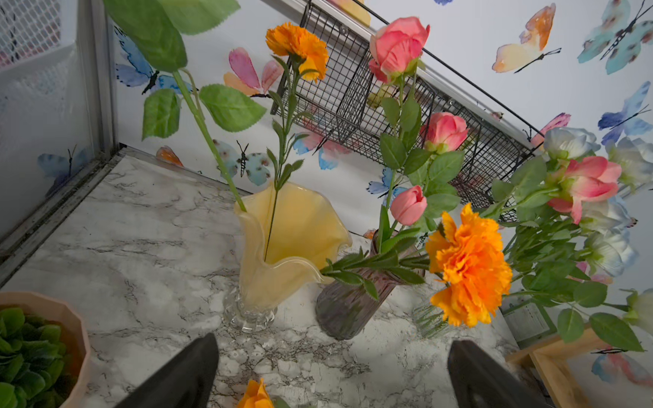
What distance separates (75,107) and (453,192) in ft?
2.10

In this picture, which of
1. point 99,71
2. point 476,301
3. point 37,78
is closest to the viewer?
point 476,301

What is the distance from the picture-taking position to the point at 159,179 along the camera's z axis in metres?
0.53

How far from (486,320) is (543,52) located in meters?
0.56

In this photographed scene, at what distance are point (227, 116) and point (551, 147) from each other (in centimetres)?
57.2

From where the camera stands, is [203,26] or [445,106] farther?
[445,106]

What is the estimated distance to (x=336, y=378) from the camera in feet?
1.41

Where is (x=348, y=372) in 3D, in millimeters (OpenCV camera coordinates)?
(41, 287, 448)

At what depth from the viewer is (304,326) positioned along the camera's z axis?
46.5 cm

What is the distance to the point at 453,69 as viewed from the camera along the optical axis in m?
0.48

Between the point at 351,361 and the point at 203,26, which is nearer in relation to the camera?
the point at 203,26

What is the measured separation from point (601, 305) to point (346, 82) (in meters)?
0.55

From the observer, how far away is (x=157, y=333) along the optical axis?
35.9cm

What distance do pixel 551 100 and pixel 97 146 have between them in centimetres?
94.5

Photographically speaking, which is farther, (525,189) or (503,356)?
(503,356)

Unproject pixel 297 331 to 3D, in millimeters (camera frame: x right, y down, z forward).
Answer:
(-53, 218, 452)

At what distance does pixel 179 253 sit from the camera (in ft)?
1.47

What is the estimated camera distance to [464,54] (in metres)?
0.47

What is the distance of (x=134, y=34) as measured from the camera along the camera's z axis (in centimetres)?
16.7

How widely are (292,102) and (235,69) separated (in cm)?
24.7

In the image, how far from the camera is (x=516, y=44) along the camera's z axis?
0.46m

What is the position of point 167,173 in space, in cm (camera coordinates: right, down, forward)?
(-33.9, -6.0, 54.4)

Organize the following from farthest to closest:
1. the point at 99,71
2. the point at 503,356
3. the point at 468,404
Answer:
the point at 503,356
the point at 99,71
the point at 468,404
